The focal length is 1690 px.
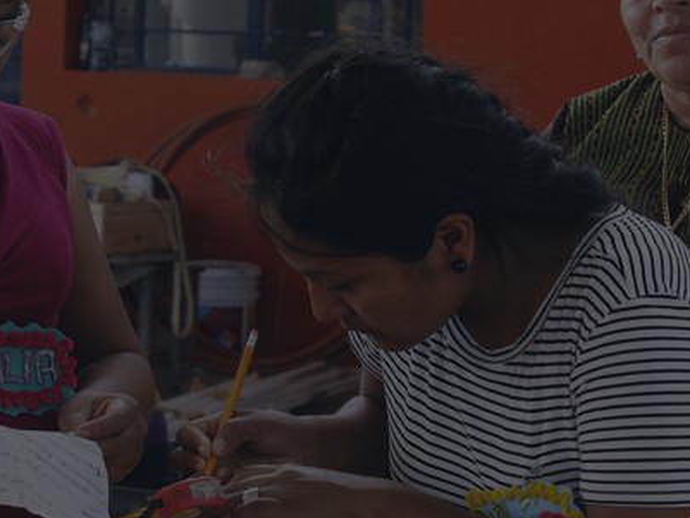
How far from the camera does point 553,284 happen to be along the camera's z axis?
1.90 m

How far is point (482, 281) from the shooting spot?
6.29ft

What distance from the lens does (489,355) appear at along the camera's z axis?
1.96 metres

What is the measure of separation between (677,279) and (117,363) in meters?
0.87

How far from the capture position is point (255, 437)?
86.4 inches

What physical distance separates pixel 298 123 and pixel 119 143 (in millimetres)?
6701

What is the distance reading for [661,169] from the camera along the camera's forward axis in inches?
102

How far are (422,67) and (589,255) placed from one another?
10.9 inches

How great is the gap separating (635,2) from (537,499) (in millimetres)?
1053

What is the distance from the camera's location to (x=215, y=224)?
831cm

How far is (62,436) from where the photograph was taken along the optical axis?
6.60ft

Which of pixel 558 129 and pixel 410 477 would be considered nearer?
pixel 410 477

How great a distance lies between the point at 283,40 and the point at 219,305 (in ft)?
4.51

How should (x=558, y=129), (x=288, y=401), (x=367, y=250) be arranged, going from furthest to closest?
(x=288, y=401) → (x=558, y=129) → (x=367, y=250)

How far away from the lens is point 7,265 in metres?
2.20

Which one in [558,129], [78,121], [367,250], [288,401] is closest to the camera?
[367,250]

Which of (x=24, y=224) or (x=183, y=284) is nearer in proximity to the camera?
(x=24, y=224)

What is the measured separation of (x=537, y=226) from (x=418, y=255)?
0.15m

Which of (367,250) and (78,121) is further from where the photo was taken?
(78,121)

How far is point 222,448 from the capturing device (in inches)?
84.2

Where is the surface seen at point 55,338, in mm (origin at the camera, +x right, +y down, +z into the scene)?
(-388, 107, 2264)

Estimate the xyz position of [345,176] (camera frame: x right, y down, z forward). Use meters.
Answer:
(0.00, -0.09, 1.80)

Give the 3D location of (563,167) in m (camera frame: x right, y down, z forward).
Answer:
(0.25, -0.10, 1.94)
